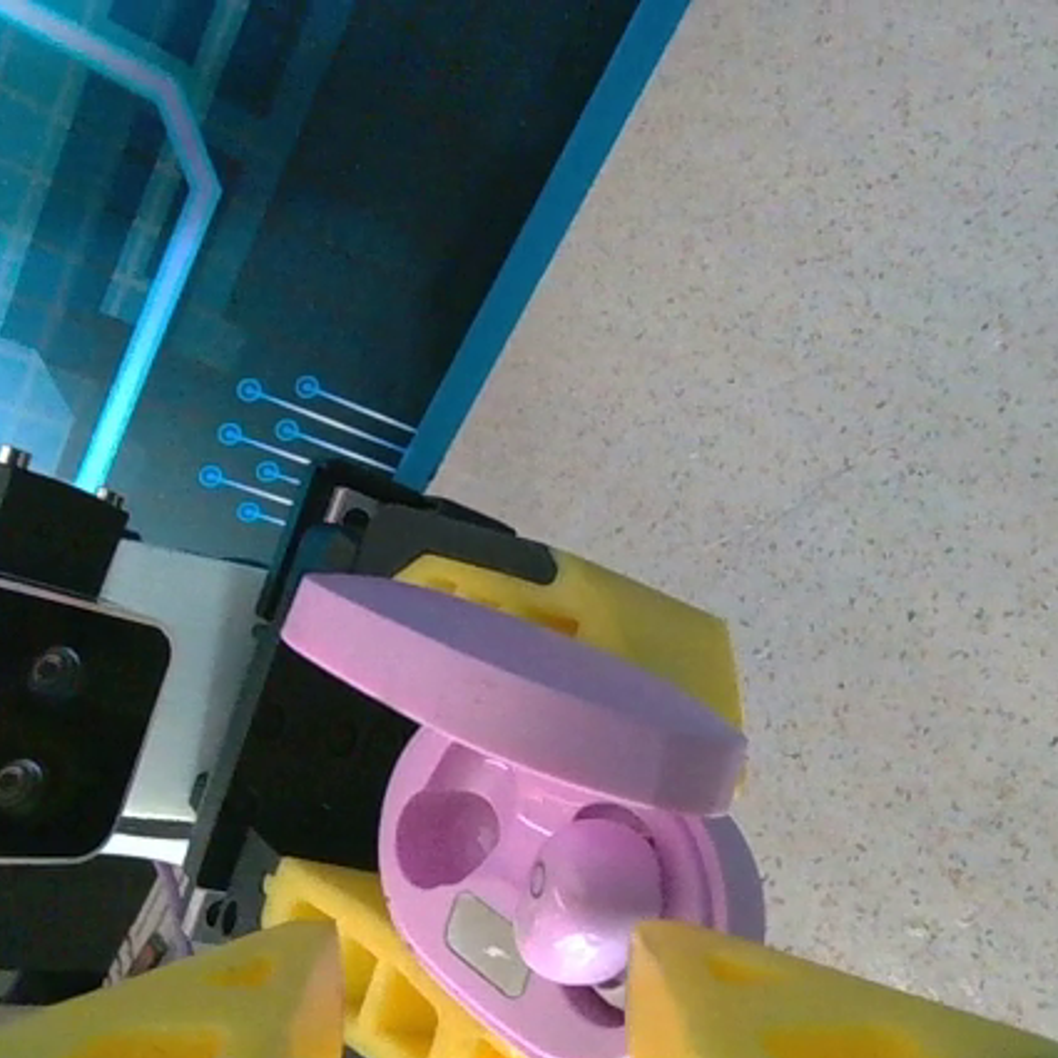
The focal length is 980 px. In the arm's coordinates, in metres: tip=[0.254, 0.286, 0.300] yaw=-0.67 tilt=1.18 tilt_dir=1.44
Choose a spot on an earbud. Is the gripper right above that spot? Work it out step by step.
Earbud: at (578, 897)
Going straight down, the gripper lands: right of the picture
Gap right in the picture ≈ -0.004 m
Gap up in the picture ≈ 0.008 m
Picture right, in the arm's axes = (cos(yaw), sin(yaw)) = (cos(-0.67), sin(-0.67)) = (0.784, -0.621)
Picture up, in the arm's axes = (-sin(yaw), cos(yaw)) = (0.621, 0.784)
Move = gap right * picture right + gap up * picture up = -0.004 * (0.784, -0.621) + 0.008 * (0.621, 0.784) = (0.002, 0.009) m
Target = tip + move = (0.254, 0.286) + (0.002, 0.009) = (0.256, 0.295) m
Length of the move = sqrt(0.002^2 + 0.009^2) = 0.009 m
Lined up (within 0.02 m)? 0.009 < 0.02, so yes
